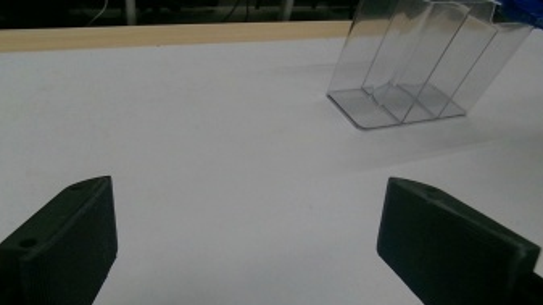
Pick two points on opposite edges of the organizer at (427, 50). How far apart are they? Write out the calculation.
Real span: about 13.5 cm
Edges: (337, 64), (503, 64)
Span in the image = 503 - 337 = 166 px
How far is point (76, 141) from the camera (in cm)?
24.3
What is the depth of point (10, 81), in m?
0.282
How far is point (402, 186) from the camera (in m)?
0.095
